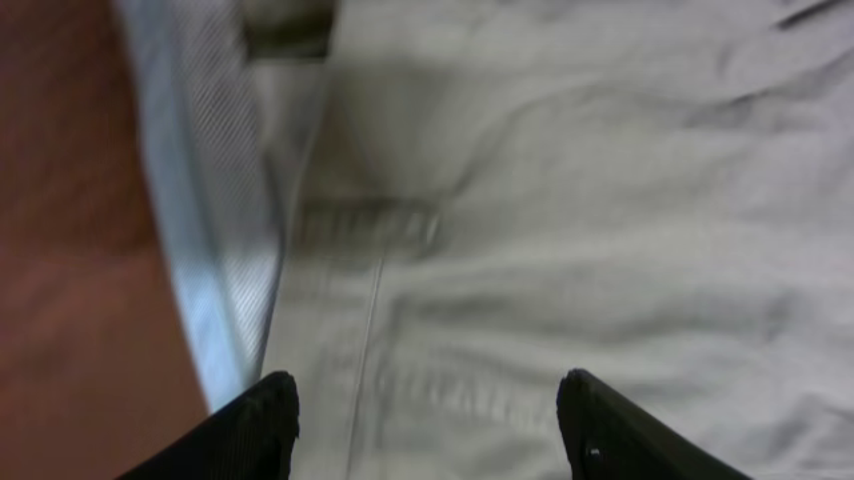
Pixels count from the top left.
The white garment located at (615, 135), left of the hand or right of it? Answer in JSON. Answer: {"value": "right"}
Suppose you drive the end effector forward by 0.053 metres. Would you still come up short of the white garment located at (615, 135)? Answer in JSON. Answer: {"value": true}
